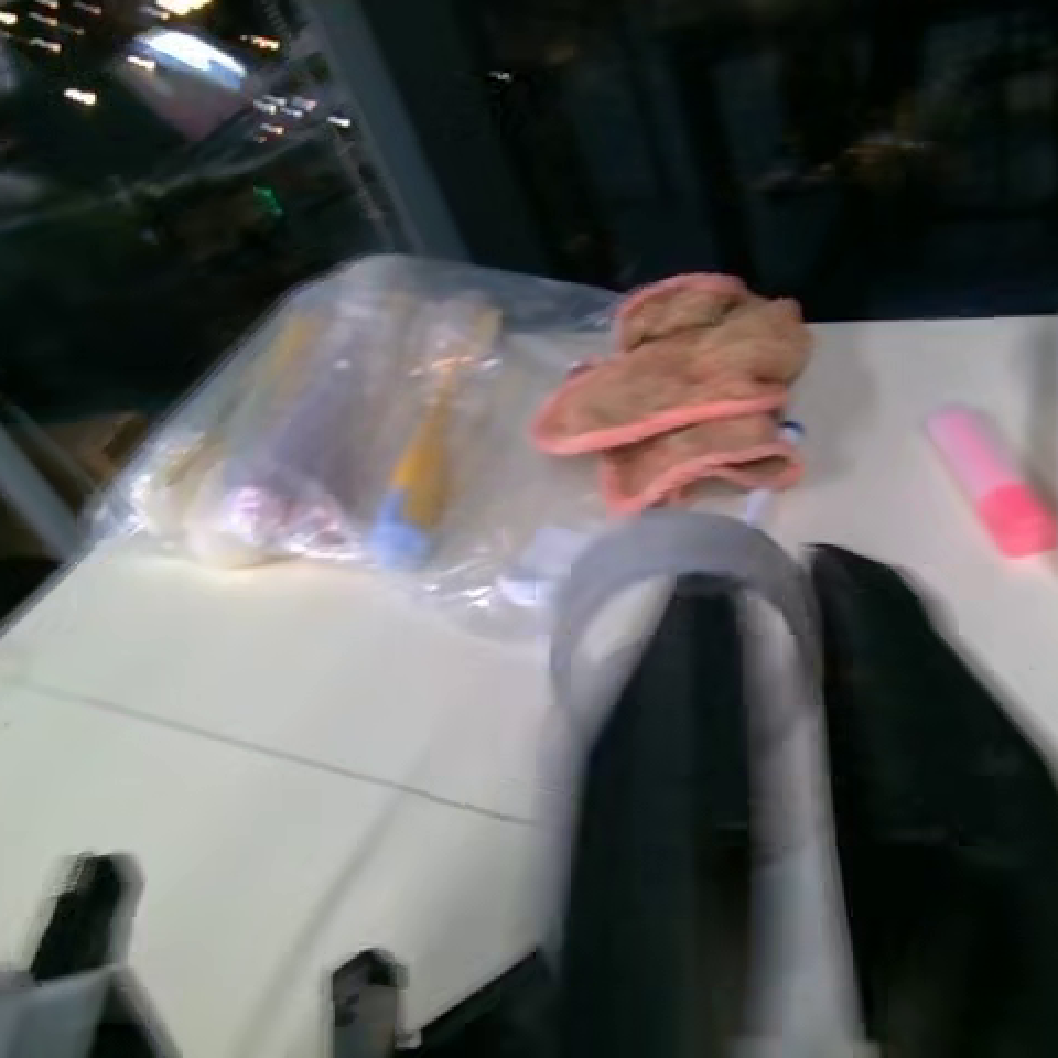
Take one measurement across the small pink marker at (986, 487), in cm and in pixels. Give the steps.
Actual size ≈ 2.6 cm
Edge pixels: (967, 500), (1013, 469)
Size in pixels = sqrt((1013 - 967)^2 + (500 - 469)^2) = 55 px
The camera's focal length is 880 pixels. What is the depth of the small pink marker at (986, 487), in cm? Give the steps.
Distance from the camera = focal length * actual size / size in pixels = 880 * 2.6 / 55 = 41.6 cm
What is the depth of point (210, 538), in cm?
53.8
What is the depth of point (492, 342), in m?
0.617
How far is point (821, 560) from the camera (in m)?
0.091
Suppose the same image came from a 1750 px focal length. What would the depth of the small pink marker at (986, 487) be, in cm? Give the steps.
Distance from the camera = focal length * actual size / size in pixels = 1750 * 2.6 / 55 = 82.7 cm
